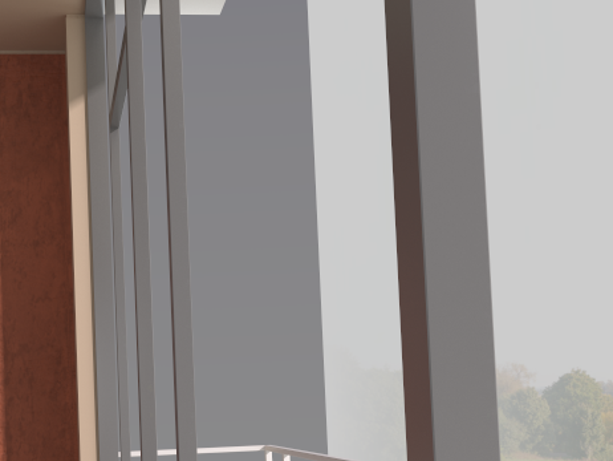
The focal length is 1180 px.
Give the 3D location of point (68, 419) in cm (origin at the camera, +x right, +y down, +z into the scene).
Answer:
(-122, 96, 589)

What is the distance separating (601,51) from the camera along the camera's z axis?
21752mm

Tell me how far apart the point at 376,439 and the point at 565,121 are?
6.93 meters

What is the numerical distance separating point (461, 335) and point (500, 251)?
21.9 m

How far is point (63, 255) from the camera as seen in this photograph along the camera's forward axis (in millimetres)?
6014

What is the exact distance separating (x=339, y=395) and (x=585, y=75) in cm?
759

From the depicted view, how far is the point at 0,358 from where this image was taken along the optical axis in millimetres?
5868

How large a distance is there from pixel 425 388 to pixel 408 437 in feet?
0.15

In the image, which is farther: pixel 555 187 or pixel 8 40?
pixel 555 187

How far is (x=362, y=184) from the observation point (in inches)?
931

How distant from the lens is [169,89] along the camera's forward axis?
237cm

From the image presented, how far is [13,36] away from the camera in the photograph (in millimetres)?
5889

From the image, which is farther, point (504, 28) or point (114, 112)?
point (504, 28)

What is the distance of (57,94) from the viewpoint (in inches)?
241

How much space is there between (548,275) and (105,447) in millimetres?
17247

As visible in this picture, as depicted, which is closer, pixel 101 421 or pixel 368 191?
pixel 101 421

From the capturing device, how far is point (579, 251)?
21532mm

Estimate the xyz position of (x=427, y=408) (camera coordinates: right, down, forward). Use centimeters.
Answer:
(6, 9, 62)

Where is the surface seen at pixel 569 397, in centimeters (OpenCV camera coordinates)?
(471, 301, 2130)

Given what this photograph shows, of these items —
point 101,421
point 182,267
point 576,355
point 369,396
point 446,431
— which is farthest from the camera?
point 369,396

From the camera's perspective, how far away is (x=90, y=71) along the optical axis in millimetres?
5569

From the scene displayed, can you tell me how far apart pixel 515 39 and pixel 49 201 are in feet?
57.7

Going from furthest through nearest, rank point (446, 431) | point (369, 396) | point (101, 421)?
point (369, 396) > point (101, 421) > point (446, 431)
